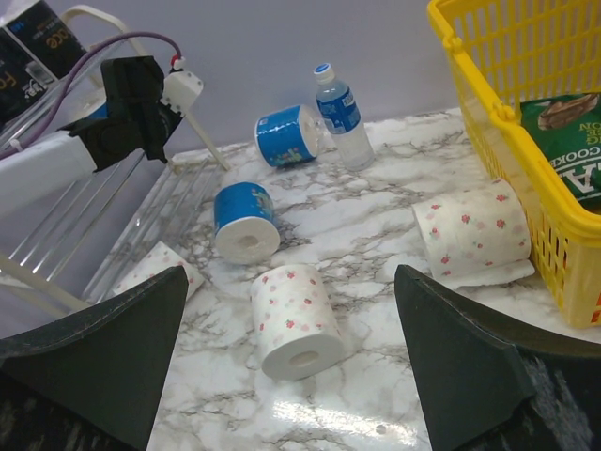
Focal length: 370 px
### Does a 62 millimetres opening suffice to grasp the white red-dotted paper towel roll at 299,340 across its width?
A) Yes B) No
B) No

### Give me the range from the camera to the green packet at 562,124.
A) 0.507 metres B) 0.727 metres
A) 0.507 metres

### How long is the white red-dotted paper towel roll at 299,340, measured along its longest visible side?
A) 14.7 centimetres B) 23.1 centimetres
A) 14.7 centimetres

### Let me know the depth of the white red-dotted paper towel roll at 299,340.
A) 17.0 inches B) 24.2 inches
A) 17.0 inches

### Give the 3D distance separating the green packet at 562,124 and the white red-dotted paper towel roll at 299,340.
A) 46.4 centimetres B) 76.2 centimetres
A) 46.4 centimetres

